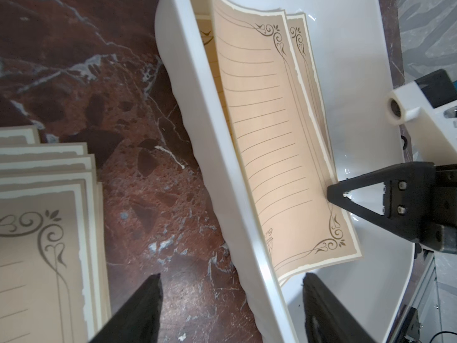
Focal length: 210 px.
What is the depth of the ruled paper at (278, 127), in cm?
21.1
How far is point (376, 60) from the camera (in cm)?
23.4
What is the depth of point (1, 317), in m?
0.106
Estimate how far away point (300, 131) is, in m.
0.243
